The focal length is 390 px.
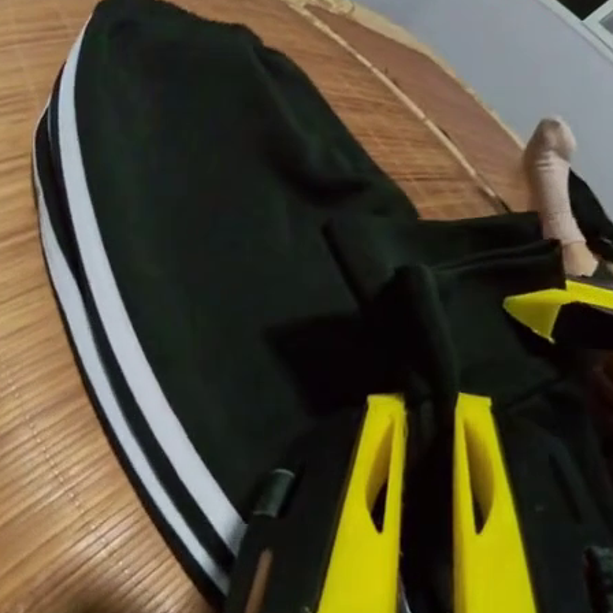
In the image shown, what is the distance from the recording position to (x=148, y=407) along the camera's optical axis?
6.93 inches

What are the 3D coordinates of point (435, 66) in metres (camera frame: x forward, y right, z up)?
(1.372, 0.433, 0.985)

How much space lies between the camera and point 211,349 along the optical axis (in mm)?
216

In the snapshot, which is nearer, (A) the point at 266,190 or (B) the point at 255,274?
(B) the point at 255,274

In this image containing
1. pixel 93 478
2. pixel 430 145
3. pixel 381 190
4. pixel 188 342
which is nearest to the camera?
pixel 93 478

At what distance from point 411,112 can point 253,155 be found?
567 millimetres

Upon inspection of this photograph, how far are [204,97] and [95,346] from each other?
228 millimetres

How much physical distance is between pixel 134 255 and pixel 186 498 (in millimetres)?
132

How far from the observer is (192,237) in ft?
0.82

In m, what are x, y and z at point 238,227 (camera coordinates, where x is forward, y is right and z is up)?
(0.282, -0.049, 0.056)

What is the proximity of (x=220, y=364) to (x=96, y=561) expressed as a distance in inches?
4.68

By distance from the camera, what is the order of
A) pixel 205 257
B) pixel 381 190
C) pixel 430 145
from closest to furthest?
pixel 205 257 < pixel 381 190 < pixel 430 145

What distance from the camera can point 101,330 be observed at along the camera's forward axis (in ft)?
0.63

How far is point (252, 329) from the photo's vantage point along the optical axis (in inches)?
9.44

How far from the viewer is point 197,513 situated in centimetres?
15.9

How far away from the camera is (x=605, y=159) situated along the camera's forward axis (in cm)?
171.1

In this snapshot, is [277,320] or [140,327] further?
[277,320]

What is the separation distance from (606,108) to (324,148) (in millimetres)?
2342

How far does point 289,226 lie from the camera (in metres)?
0.31

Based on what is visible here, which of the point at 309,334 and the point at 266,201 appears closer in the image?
the point at 309,334

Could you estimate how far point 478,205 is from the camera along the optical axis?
25.00 inches

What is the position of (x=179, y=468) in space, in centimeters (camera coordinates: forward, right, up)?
(16.6, -6.1, -6.9)

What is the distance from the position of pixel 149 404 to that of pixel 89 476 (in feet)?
0.17
